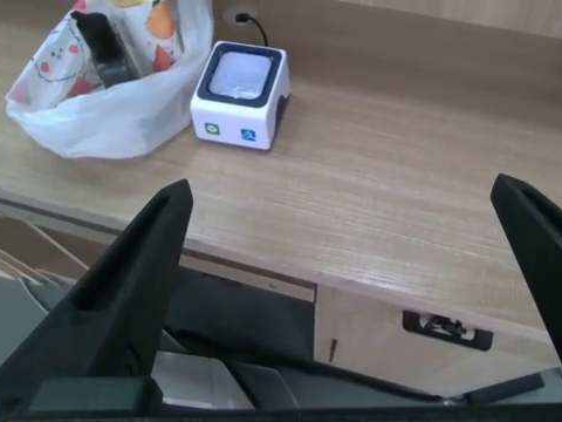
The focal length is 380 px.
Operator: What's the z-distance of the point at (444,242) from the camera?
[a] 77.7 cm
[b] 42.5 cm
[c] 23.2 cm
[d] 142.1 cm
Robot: [b]
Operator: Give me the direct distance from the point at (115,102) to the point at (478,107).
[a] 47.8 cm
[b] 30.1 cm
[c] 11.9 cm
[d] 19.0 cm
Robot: [a]
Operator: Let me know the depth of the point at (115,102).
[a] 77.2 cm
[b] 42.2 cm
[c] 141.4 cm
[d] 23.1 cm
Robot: [b]
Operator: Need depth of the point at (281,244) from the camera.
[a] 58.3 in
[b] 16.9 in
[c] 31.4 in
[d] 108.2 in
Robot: [b]
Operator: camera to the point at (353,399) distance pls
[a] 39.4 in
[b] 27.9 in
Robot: [a]
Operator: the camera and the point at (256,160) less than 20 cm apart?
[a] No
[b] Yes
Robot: [a]
